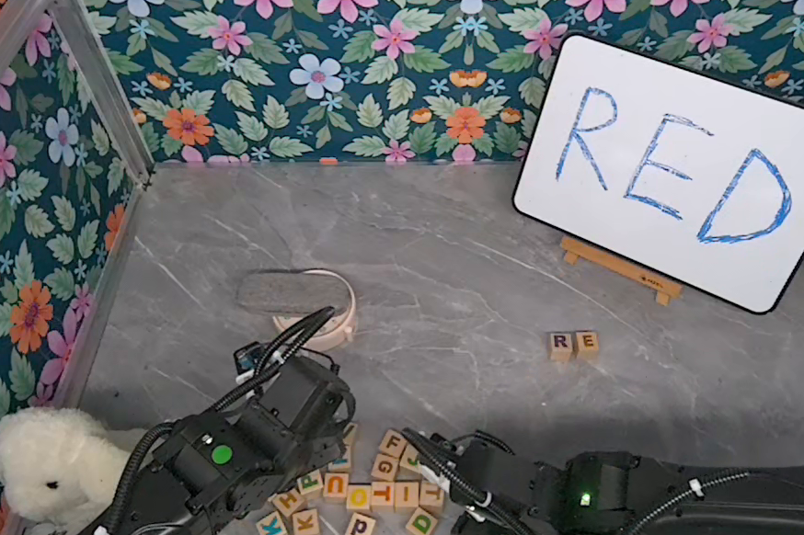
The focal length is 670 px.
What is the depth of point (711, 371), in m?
0.966
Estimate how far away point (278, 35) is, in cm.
105.5
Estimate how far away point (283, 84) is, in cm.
112.3
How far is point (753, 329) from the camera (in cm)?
101.7
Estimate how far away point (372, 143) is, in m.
1.228
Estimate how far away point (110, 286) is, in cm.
112.3
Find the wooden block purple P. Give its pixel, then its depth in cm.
(360, 529), 81.0 cm
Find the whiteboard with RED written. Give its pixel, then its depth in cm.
(723, 190), 93.6 cm
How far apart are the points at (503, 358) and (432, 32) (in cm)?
51.5
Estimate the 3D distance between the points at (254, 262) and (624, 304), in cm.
59.5
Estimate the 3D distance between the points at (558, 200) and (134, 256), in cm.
69.5
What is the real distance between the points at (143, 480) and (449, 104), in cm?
81.1
